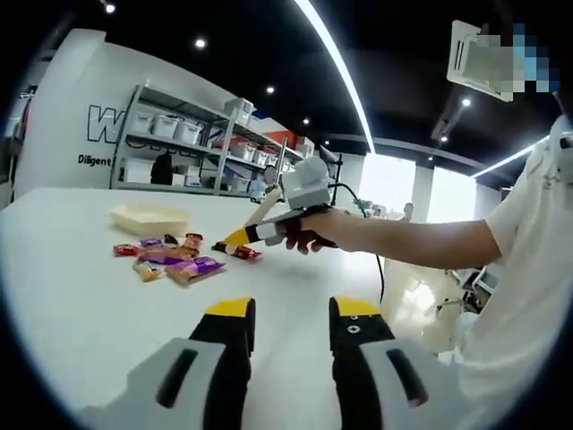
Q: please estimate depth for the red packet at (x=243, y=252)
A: about 0.33 metres
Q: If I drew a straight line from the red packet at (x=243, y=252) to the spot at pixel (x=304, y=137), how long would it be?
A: about 5.20 metres
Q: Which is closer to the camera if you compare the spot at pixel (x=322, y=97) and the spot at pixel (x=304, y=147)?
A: the spot at pixel (x=322, y=97)
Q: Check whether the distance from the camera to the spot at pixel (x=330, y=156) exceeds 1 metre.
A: yep
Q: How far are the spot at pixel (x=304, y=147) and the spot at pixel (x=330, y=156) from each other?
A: about 2.89 metres
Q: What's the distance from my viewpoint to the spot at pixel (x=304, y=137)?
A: about 4.99 metres
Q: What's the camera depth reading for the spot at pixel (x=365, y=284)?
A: about 0.31 metres
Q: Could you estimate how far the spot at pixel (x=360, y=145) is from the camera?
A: about 5.14 metres
